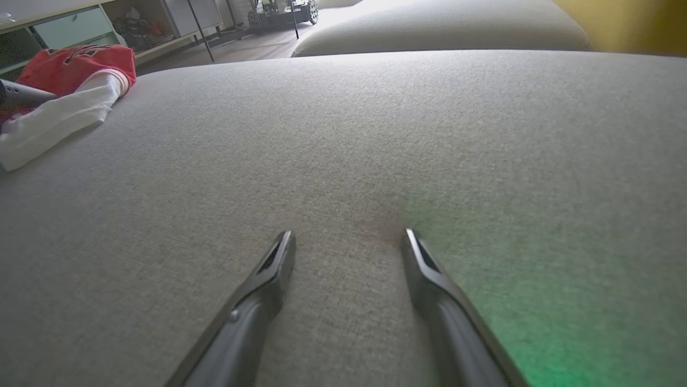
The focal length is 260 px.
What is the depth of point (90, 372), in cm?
8.8
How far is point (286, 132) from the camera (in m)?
0.16
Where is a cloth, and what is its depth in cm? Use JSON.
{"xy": [72, 113], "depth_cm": 22.5}
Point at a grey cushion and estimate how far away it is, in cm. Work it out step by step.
Pixel: (389, 24)
Opposite edges: (321, 28), (576, 22)
Size in pixels = sqrt((576 - 321)^2 + (28 - 22)^2) = 255 px
Real size ≈ 47.3 cm
Distance from the camera = focal length * real size / size in pixels = 260 * 47.3 / 255 = 48.2 cm
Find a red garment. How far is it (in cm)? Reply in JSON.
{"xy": [58, 69], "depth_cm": 30.6}
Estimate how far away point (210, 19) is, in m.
2.36
